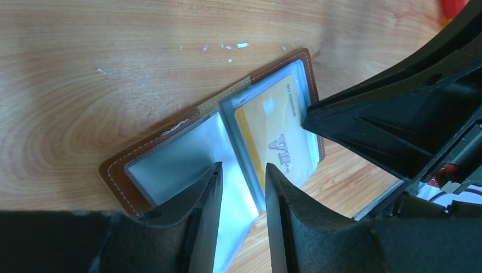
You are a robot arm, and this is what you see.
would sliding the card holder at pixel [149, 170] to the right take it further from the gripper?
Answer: Nope.
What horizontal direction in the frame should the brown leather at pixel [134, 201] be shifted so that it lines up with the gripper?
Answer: right
